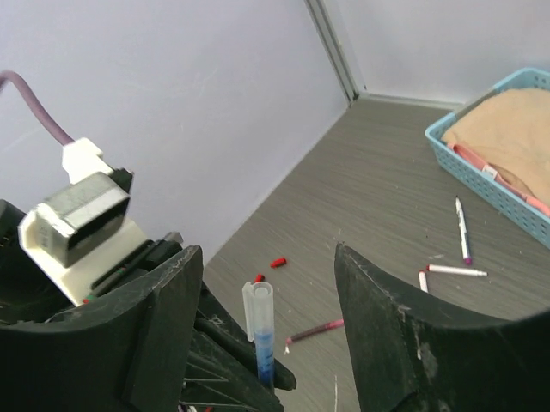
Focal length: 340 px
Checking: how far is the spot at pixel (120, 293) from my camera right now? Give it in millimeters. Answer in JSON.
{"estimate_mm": 92}
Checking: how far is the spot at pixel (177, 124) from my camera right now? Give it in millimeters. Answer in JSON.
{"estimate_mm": 723}
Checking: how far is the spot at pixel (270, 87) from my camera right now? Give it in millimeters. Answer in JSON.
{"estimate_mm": 821}
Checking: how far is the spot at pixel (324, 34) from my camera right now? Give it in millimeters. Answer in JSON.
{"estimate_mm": 842}
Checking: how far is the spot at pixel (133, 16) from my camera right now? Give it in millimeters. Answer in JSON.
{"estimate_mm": 609}
